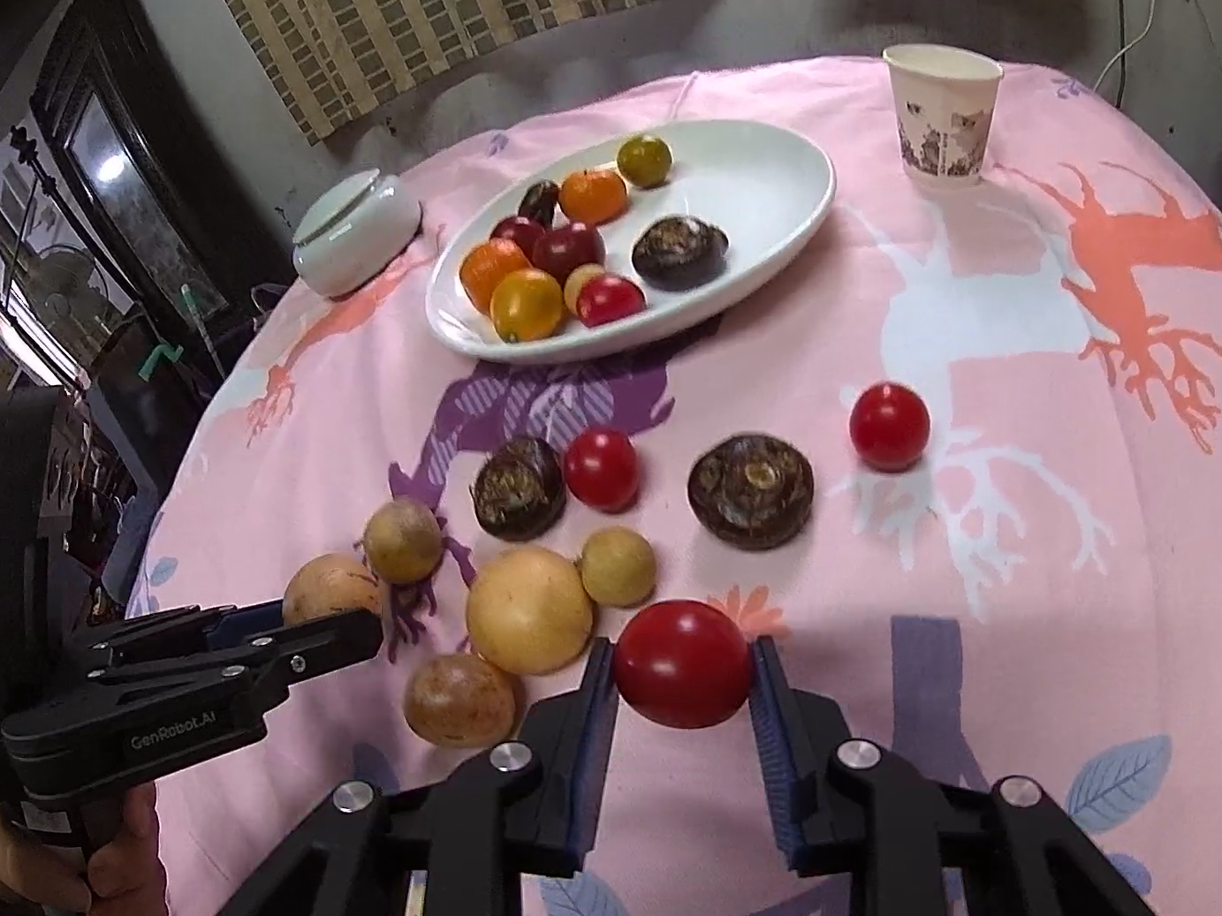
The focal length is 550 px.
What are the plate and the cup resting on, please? A table with a pink patterned cloth
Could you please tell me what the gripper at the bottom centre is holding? A round red tomato
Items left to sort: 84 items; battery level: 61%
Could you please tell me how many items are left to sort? 84 items
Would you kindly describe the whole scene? Two black grippers are working over a table covered with a pink cloth, each with a round item at its jaws. A white oval plate of small fruits, vegetables and a dark mushroom sits towards the back, with more produce spread in front of it. A patterned cup and a pale lidded container are also on the table.
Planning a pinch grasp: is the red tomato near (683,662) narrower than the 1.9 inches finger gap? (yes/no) yes
